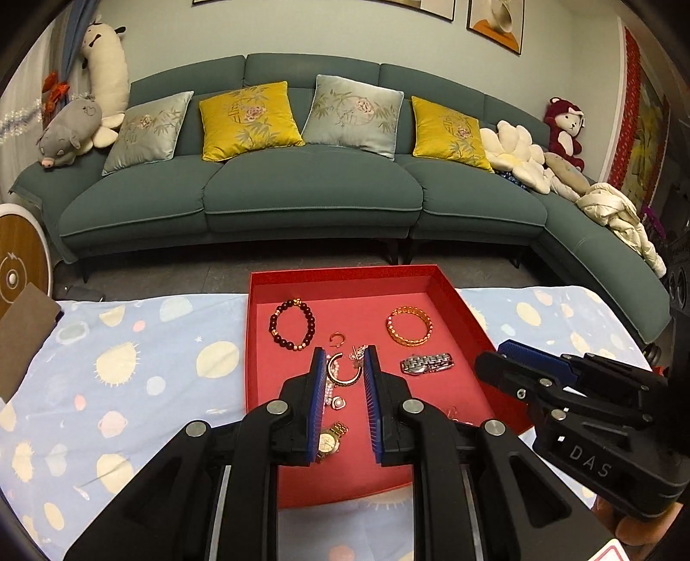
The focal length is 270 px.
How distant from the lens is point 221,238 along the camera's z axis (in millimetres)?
793

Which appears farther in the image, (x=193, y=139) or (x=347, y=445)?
(x=193, y=139)

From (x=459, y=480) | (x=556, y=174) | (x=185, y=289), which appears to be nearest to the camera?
(x=459, y=480)

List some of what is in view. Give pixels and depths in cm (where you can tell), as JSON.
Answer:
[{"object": "green sofa", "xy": [302, 194], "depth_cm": 73.5}, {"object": "silver watch", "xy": [427, 364], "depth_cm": 26.3}, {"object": "gold hoop earring", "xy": [344, 374]}, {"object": "gold bangle", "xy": [409, 326]}, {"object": "red tray", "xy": [473, 322], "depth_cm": 27.3}, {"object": "dark bead bracelet", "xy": [292, 325]}]

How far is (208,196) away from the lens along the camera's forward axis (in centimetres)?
68.9

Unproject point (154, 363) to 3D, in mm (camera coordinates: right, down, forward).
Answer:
(-211, 81, 230)

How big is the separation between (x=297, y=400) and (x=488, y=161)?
1.40m

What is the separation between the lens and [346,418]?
0.22m

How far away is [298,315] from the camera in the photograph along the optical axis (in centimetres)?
31.1

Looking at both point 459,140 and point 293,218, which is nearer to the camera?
point 293,218

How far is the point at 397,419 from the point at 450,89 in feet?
5.55

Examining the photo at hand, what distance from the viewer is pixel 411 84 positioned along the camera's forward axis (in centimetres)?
108.9

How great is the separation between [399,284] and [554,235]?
1038 mm

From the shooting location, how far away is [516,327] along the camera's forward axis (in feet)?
1.09

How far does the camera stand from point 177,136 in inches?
33.00

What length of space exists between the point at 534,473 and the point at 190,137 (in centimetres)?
136.1

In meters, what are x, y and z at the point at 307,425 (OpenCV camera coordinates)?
(-0.012, 0.042, 0.075)

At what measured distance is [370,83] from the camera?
1.08m
